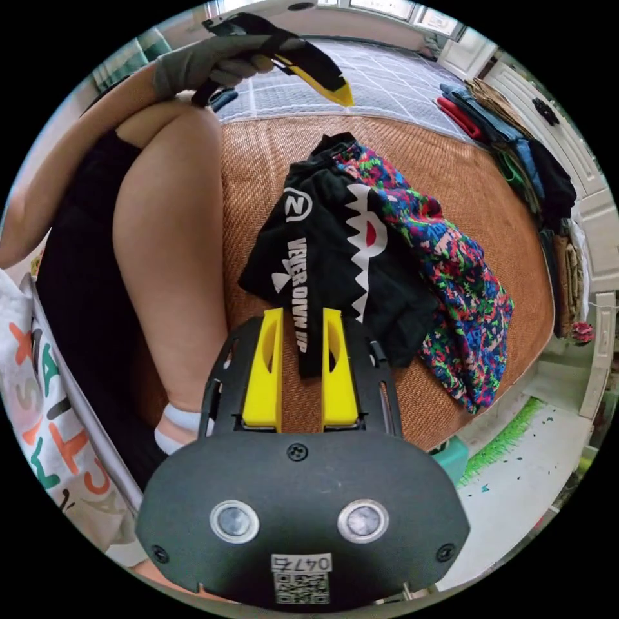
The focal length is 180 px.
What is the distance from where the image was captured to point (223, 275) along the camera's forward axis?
0.25 metres

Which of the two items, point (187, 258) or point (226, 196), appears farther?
point (226, 196)

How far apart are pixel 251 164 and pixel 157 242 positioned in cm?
22.9

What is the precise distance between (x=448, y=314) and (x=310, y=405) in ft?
0.85

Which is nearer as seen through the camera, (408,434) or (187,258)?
(187,258)

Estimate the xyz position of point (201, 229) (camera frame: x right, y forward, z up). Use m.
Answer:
(-0.129, 0.175, 0.100)

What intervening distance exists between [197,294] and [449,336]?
37.8 cm

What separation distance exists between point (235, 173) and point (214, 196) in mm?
117

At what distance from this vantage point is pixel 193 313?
0.613 feet

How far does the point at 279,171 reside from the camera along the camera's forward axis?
0.25 m

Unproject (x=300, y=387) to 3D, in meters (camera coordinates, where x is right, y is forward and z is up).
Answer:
(-0.017, 0.246, -0.103)

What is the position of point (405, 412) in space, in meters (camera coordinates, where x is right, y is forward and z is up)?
(0.161, 0.261, -0.168)

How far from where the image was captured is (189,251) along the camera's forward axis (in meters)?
0.17

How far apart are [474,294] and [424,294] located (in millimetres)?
115

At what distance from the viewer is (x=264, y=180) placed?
24.9cm

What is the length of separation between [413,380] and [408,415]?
67 mm

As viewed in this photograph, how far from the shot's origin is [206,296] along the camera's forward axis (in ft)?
0.66

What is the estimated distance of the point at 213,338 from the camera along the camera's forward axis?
8.24 inches

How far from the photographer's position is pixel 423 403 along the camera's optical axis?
0.26 meters

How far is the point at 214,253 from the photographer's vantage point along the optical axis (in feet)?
0.69

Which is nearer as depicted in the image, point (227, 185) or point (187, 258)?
point (187, 258)
